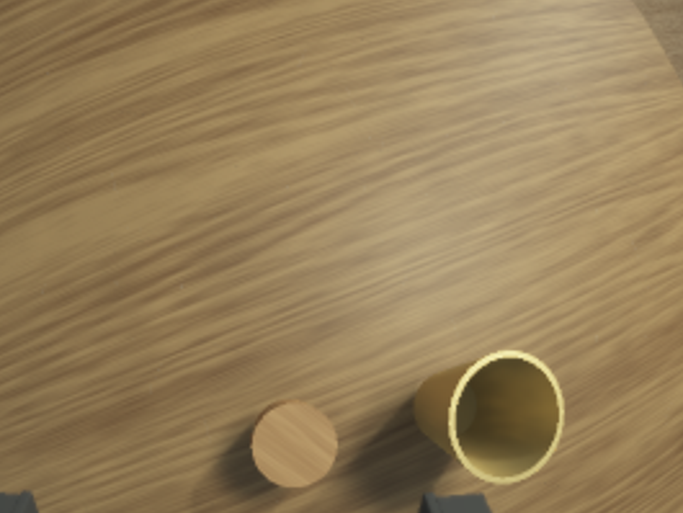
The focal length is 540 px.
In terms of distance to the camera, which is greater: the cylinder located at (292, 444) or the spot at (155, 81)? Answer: the spot at (155, 81)
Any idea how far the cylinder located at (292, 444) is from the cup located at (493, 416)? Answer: 5.0 inches
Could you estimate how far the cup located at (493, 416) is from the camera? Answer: 12.5 inches
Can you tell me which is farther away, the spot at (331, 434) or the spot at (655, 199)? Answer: the spot at (655, 199)
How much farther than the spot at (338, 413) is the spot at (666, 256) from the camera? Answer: 2.7 inches
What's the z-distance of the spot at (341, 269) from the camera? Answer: 13.7 inches
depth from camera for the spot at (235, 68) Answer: 14.4 inches
